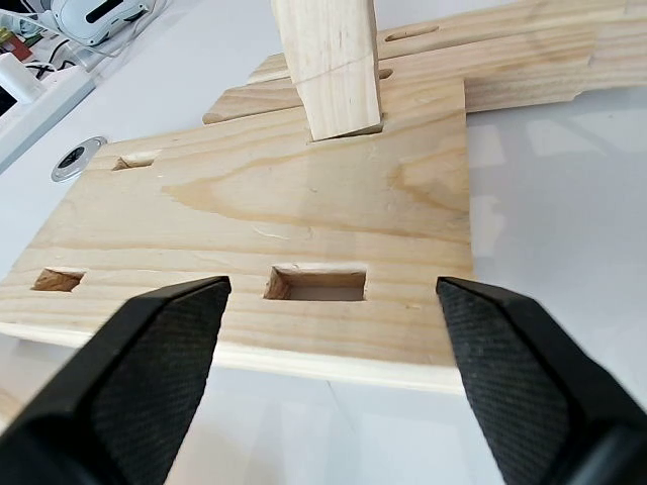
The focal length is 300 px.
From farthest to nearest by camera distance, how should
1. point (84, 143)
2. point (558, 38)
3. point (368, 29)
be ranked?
point (84, 143)
point (558, 38)
point (368, 29)

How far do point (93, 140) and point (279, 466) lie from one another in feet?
1.09

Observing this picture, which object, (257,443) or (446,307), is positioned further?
(257,443)

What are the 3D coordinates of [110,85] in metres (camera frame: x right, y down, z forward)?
(-0.262, -0.215, 0.365)

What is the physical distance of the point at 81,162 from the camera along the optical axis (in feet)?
0.89

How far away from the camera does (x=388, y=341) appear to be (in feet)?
0.33

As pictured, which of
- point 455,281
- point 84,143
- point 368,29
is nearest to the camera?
point 455,281

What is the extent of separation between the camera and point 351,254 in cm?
11.8

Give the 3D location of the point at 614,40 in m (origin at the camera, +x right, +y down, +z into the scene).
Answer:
(0.144, -0.114, 0.151)

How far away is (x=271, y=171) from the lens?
0.508 ft

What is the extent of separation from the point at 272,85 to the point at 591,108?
0.630 ft

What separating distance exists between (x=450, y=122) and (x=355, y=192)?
0.06 meters

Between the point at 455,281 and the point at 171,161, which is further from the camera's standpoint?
the point at 171,161

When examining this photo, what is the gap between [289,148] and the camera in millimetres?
160

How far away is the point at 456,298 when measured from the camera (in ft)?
0.28

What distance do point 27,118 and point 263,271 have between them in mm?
441

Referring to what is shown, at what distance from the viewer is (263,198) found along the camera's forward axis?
0.480ft

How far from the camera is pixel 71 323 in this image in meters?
0.13

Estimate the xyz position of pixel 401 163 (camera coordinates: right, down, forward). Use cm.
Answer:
(3.2, -4.5, 13.5)

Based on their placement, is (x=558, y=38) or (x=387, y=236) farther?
(x=558, y=38)

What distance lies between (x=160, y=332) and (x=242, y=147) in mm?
137

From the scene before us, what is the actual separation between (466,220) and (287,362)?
0.278 feet

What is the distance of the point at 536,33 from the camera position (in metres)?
0.17
